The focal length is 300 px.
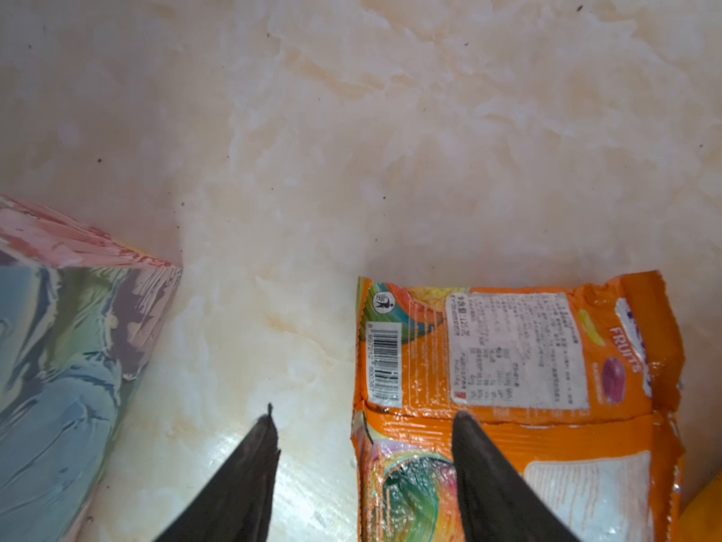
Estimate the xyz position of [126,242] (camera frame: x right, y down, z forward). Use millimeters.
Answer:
(-129, -15, 167)

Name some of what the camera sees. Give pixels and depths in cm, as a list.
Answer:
- flat orange packet (528,375): 13.7 cm

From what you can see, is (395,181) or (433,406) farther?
(395,181)

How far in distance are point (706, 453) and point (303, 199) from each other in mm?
255

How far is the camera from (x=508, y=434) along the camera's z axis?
0.136 m

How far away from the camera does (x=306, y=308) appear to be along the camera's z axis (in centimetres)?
16.7

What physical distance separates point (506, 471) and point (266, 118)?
180 millimetres

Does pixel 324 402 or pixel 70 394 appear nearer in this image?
pixel 70 394

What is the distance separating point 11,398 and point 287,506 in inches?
4.98

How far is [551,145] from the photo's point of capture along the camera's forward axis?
0.169 meters

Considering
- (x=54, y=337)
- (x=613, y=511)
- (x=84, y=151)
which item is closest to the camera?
(x=54, y=337)

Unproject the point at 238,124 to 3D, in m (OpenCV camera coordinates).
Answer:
(-0.070, -0.078, 0.169)

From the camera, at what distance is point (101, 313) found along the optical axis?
0.120m

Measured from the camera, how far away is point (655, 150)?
0.169m

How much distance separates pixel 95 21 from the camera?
0.170 metres

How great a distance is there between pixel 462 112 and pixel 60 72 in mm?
231

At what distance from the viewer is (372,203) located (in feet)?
0.552

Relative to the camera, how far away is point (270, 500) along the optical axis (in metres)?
0.093
